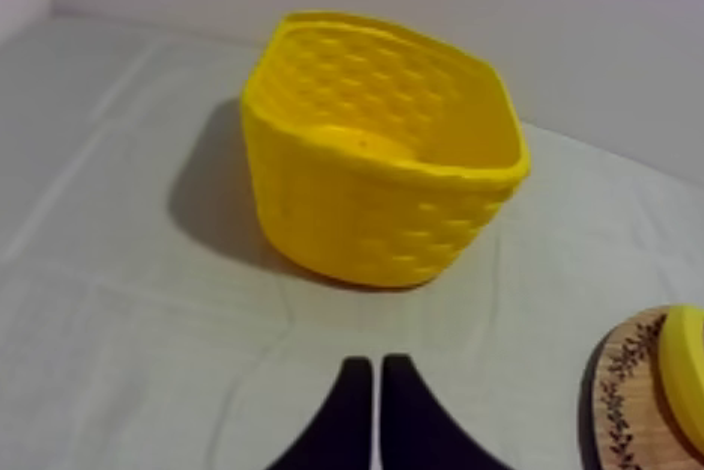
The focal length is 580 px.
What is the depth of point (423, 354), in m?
0.39
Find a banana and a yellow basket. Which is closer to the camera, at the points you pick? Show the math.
Banana: pixel (692, 393), depth ≈ 37.0 cm
Yellow basket: pixel (423, 143), depth ≈ 53.9 cm
Comparison: 37.0 < 53.9
Closer: banana
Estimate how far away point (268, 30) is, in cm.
66.3
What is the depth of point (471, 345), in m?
0.40
